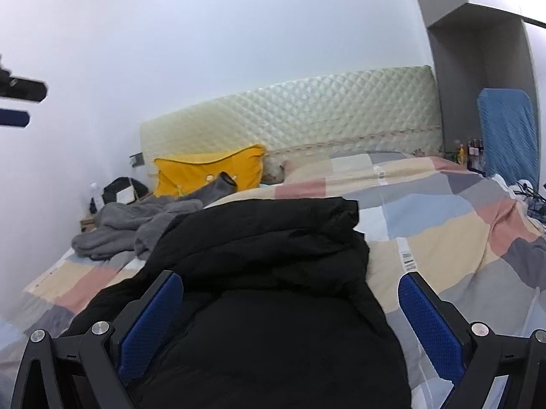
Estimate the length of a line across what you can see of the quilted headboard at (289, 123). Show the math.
True span ≈ 39.2 cm
Edges: (287, 81), (292, 157)
Apparent span = sqrt((292 - 287)^2 + (157 - 81)^2) = 76 px
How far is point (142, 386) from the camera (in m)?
0.205
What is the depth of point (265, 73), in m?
1.300
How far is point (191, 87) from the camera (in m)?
1.367
